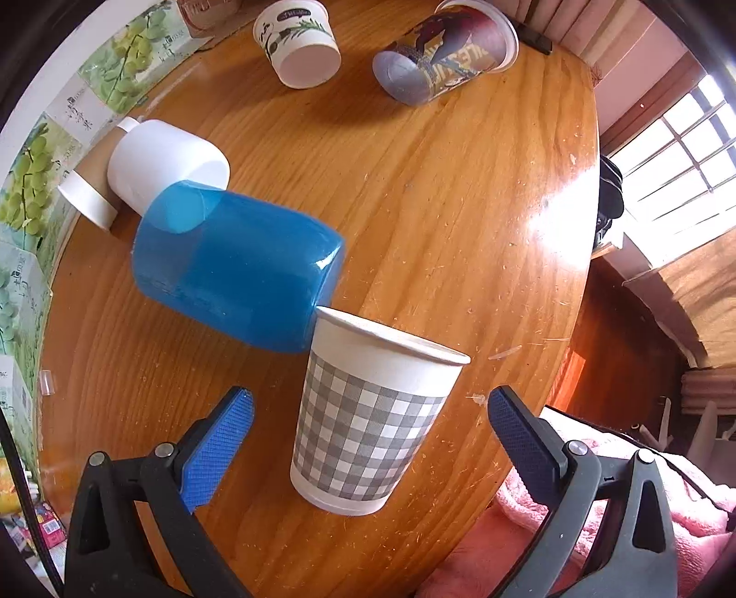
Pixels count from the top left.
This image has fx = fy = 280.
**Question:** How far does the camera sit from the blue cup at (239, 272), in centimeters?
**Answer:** 11.3 cm.

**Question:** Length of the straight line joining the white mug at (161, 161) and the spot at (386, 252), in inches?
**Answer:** 6.0 in.

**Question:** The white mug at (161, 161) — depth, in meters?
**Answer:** 0.117 m.

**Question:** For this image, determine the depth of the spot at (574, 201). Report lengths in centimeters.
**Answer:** 18.3 cm.

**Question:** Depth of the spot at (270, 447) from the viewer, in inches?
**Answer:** 5.9 in.

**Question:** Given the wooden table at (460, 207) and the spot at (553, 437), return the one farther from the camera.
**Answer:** The wooden table at (460, 207).

